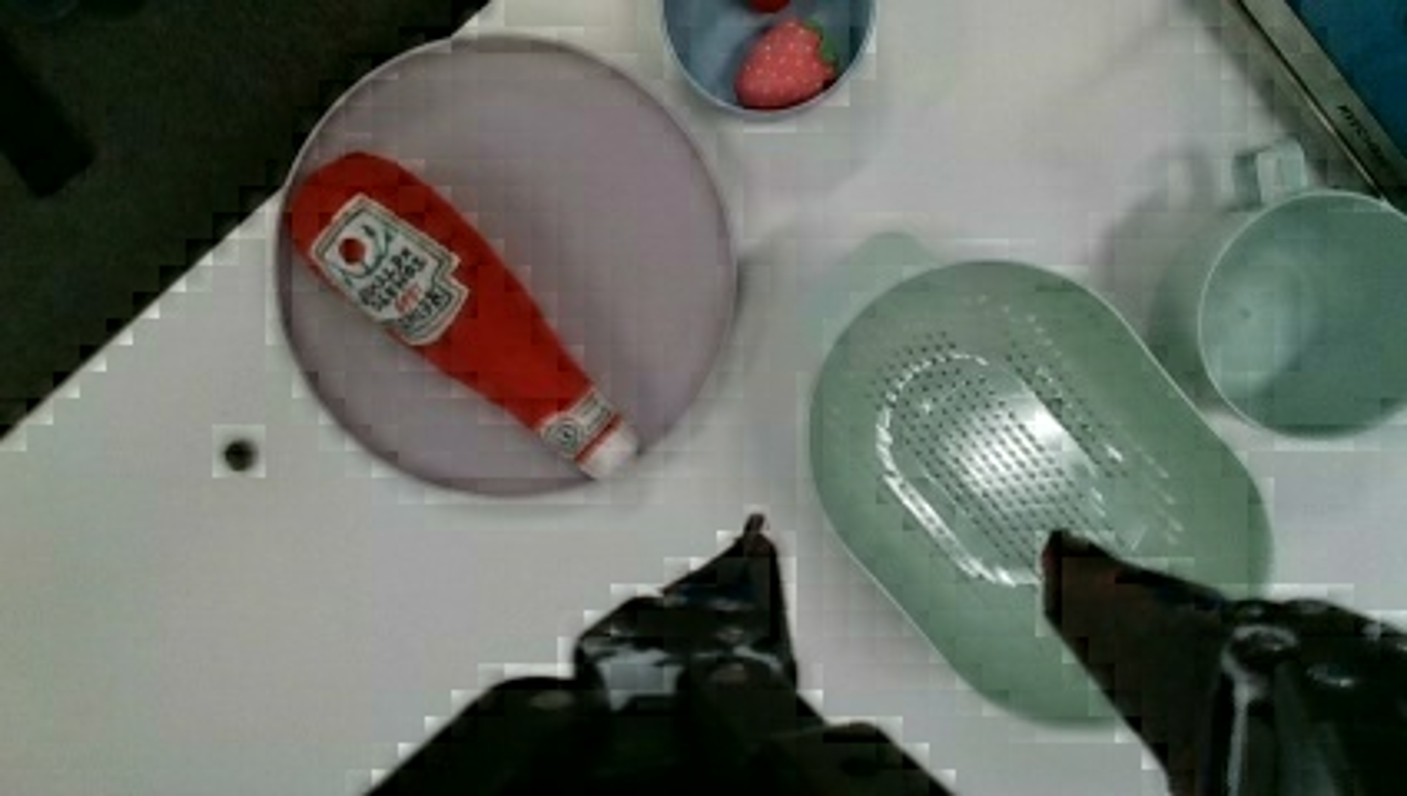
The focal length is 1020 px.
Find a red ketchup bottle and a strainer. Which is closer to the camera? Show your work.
Red ketchup bottle: pixel (456, 313), depth: about 50.6 cm
Strainer: pixel (1027, 482), depth: about 56.4 cm
Depths: 50.6 < 56.4
Answer: red ketchup bottle
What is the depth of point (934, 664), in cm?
58.2
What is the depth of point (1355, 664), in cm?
11.2
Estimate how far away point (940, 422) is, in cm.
56.3
